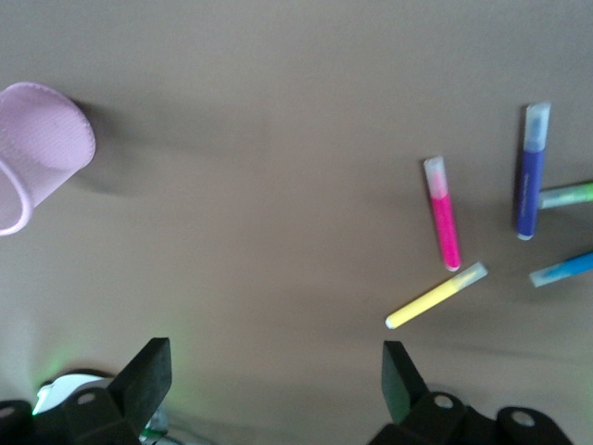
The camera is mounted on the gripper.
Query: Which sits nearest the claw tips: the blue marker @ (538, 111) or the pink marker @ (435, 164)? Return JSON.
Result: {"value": "pink marker"}
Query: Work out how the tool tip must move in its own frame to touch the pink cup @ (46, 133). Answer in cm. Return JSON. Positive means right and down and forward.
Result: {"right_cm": -18.3, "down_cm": -12.3, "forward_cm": 11.9}
